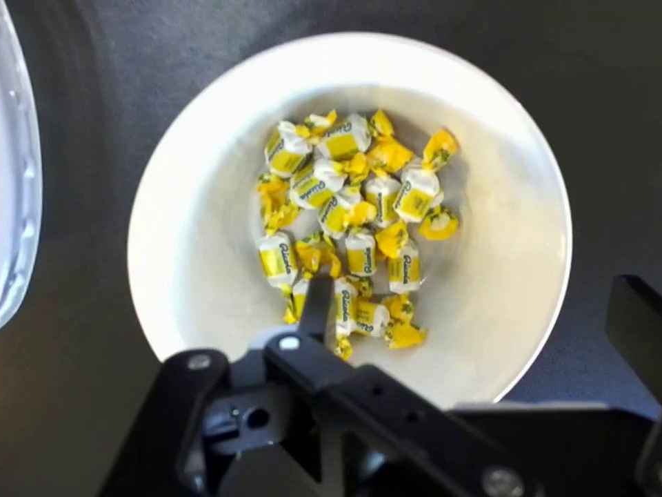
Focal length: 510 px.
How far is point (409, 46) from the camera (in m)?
0.168
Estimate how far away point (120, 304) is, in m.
0.264
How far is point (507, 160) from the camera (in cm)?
19.5
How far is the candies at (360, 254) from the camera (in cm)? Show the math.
Physical size ≈ 2.2 cm
Endpoints: (360, 232), (360, 276)
Size in pixels = 276 − 232 = 44 px
Depth = focal length × physical size / size in pixels = 510 × 2.2 / 44 = 25.5 cm
